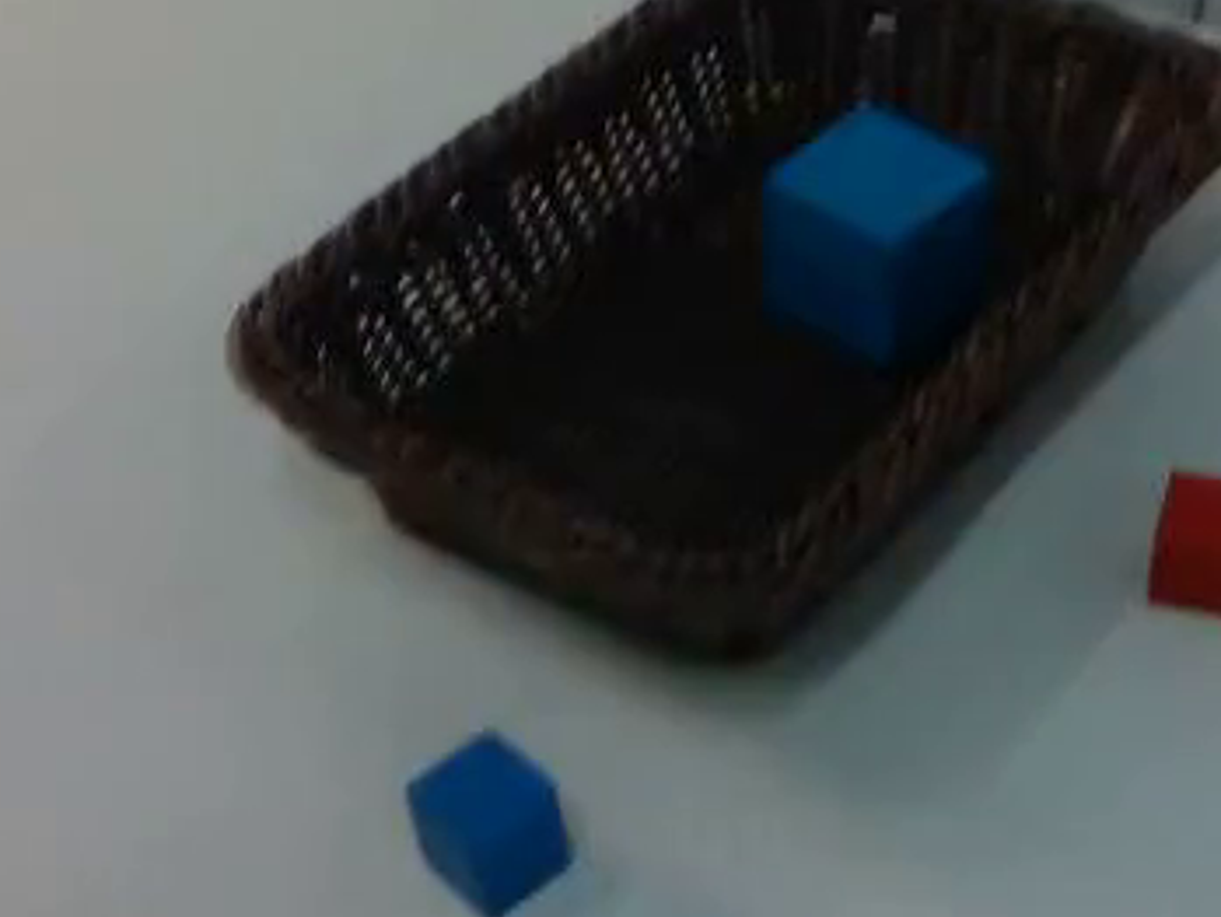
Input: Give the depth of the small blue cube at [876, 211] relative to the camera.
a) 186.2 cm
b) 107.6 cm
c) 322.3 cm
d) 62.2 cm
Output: d) 62.2 cm
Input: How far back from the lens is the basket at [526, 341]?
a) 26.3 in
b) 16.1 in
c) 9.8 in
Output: a) 26.3 in
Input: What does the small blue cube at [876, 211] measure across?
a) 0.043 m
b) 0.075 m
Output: b) 0.075 m
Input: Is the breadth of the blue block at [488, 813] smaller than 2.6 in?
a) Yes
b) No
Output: a) Yes
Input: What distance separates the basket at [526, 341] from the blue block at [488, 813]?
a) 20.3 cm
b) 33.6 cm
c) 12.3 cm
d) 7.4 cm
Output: a) 20.3 cm
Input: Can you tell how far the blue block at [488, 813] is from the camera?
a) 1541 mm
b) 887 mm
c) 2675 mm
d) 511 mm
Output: d) 511 mm
